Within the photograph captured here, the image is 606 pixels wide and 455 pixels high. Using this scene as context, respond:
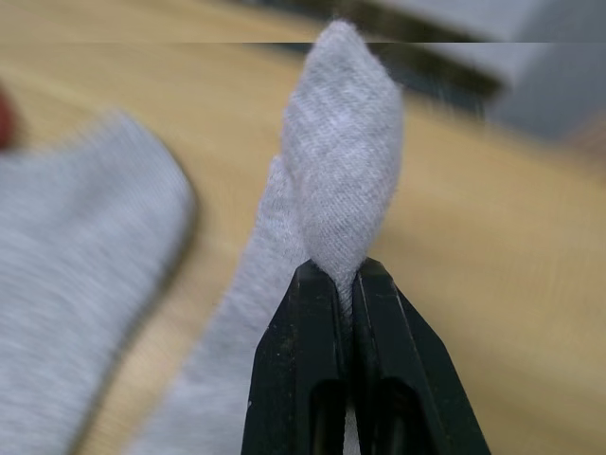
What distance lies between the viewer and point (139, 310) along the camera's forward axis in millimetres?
129

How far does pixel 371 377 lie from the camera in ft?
0.20

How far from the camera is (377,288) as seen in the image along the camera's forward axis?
0.238ft

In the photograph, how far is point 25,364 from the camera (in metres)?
0.11

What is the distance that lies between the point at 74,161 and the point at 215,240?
6.6cm

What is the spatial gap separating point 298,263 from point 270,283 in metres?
0.02

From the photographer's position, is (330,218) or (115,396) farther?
(115,396)

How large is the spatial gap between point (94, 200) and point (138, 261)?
32mm

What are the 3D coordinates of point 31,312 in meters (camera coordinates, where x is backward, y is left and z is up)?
(-0.122, 0.091, -0.029)

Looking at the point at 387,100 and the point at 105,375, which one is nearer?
the point at 387,100

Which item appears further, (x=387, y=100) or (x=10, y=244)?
(x=10, y=244)

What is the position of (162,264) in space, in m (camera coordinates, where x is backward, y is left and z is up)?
(-0.136, 0.053, -0.015)

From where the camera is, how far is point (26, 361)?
114 millimetres

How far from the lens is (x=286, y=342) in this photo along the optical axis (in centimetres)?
6.6

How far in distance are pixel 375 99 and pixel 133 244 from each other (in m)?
0.11

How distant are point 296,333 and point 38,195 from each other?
0.426 ft

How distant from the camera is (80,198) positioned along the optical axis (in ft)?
0.46

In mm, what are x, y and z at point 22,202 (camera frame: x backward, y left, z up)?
(-139, 108, 8)

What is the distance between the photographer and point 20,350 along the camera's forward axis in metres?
0.12

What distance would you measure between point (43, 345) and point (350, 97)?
0.12 metres

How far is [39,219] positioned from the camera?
137 mm
